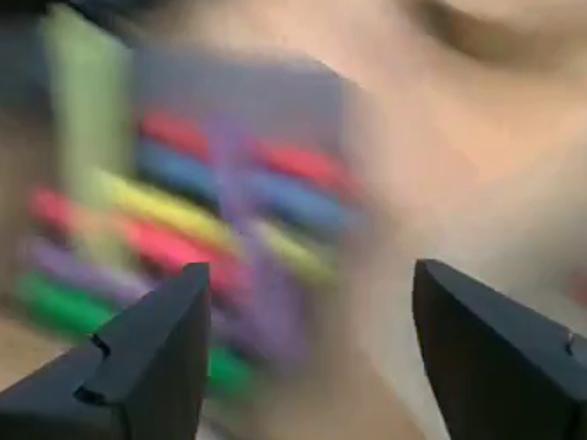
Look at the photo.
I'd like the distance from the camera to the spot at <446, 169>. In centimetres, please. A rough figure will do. 28
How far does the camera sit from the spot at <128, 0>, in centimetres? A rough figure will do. 36
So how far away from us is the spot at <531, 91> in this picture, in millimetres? 279
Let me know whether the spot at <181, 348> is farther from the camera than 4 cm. Yes
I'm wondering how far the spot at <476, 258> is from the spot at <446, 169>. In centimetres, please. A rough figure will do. 5
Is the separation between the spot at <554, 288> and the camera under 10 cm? No
